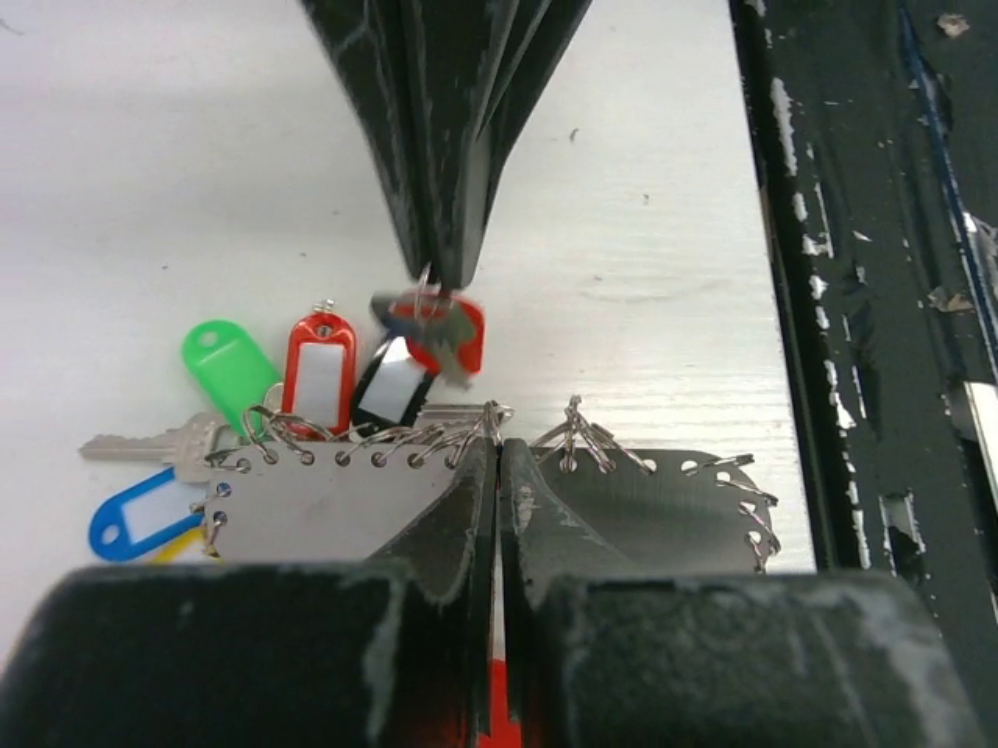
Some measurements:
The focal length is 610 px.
<question>need width of the red-tagged key @ 320,373</question>
<answer>It's about 1 inch across.</answer>
<question>How much jaw opening does the green-tagged key @ 223,357 require?</question>
<answer>I'd put it at 1 inch.</answer>
